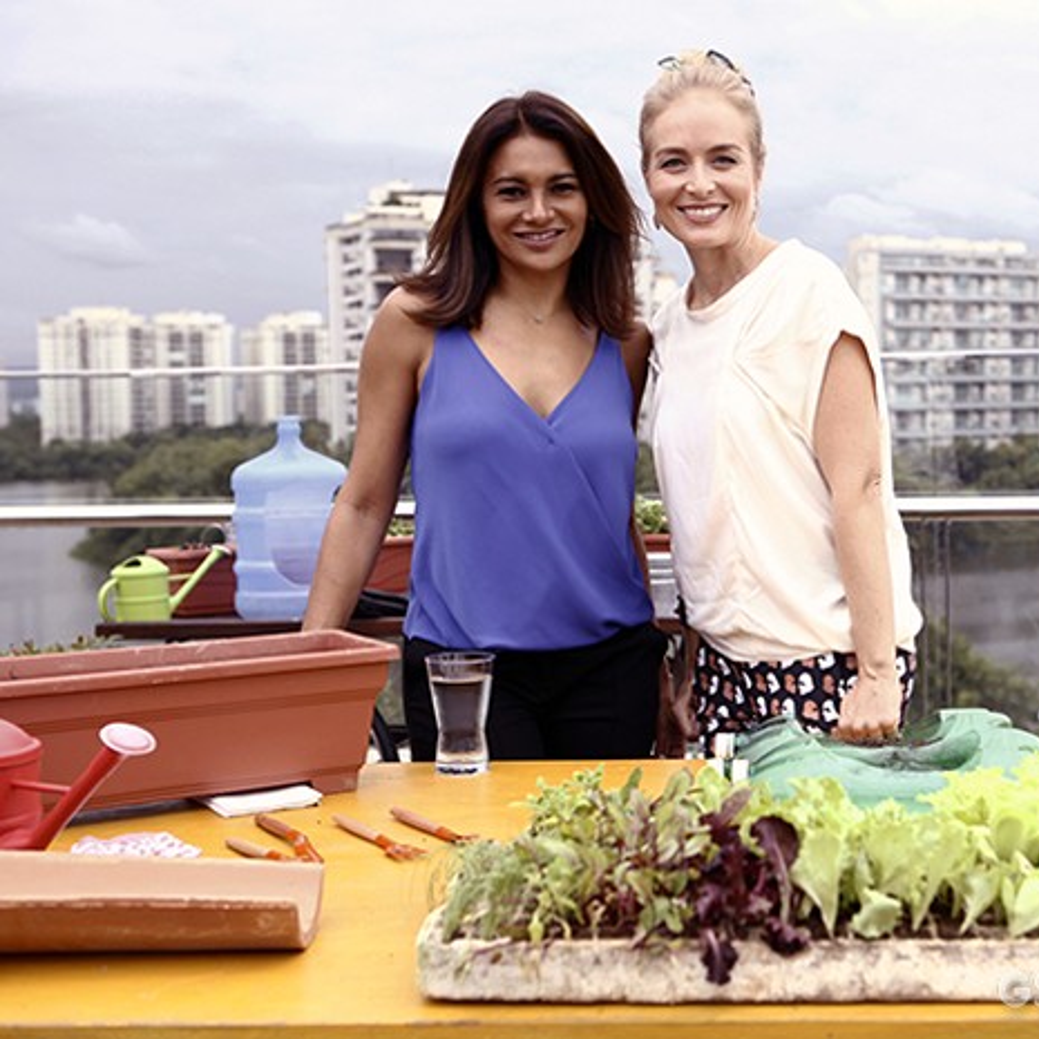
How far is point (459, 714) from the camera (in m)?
2.016
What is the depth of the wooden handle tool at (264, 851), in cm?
170.5
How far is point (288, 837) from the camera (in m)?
1.760
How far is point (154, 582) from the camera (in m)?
4.172
